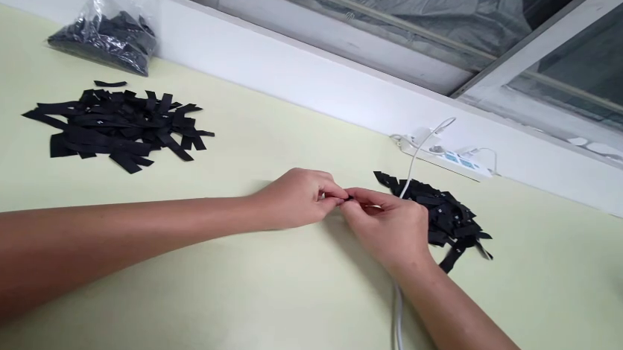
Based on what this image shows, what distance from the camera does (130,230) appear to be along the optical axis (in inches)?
6.27

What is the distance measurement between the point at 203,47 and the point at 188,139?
30.7 cm

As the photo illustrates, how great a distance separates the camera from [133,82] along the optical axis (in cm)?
37.1

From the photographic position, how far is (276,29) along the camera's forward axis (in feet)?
1.695

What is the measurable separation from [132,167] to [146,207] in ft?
0.436

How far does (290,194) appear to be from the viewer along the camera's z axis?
248 millimetres

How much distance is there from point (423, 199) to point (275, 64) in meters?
0.447

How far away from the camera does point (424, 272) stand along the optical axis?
257 mm

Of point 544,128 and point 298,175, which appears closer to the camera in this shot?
point 298,175

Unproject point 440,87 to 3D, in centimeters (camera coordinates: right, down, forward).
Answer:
(32.3, -29.7, 64.1)

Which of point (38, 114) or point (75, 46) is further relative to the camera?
point (75, 46)

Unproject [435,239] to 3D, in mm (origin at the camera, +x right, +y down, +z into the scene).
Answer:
(184, 129, 408)

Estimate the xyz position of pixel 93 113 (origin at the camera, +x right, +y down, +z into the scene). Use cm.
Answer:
(-29.4, -10.9, 27.5)

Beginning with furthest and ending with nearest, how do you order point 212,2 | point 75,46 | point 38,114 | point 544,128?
point 544,128 → point 212,2 → point 75,46 → point 38,114

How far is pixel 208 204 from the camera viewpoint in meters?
0.201

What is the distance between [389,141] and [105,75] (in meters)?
0.609

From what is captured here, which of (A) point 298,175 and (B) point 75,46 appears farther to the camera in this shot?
(B) point 75,46

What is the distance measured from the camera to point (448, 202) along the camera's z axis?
0.420m

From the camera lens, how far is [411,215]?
0.273 metres

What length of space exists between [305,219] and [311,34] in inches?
22.27

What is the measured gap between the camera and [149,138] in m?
0.296

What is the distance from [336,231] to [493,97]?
1.923ft

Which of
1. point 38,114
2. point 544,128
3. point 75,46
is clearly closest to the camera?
point 38,114
